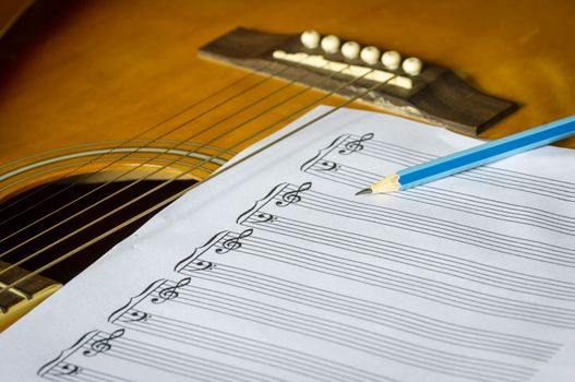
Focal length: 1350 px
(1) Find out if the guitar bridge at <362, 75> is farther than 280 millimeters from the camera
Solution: Yes.
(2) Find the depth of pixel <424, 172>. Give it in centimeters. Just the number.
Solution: 60.8
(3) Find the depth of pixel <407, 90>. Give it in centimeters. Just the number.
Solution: 67.9
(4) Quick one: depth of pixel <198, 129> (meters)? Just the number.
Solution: 0.673
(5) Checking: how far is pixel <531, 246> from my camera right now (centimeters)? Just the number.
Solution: 56.9
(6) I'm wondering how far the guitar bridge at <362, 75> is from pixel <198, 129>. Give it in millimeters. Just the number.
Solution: 90
